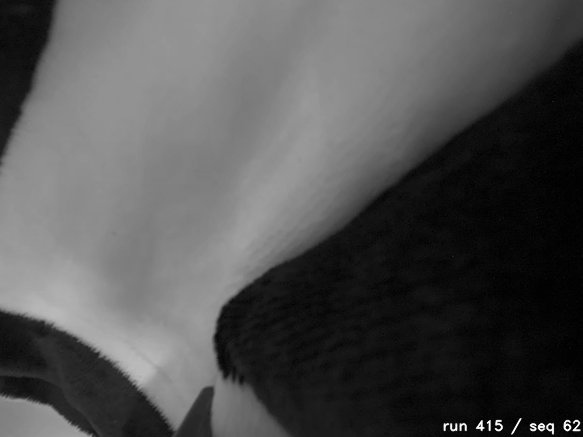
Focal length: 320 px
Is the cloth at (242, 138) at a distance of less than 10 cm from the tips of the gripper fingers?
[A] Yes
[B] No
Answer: A
